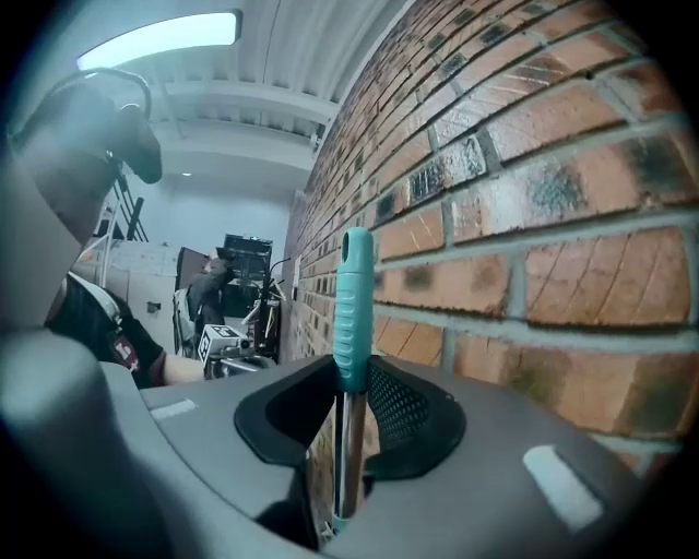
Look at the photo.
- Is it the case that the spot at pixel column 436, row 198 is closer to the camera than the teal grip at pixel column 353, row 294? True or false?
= False
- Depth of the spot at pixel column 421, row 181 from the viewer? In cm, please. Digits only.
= 17.6
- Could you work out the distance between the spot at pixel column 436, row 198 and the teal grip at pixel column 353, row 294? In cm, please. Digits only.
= 14.1
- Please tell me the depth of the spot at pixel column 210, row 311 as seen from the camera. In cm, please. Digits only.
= 106.3
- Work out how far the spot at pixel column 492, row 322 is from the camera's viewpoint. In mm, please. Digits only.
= 98
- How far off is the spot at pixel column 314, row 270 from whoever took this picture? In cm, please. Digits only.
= 65.4
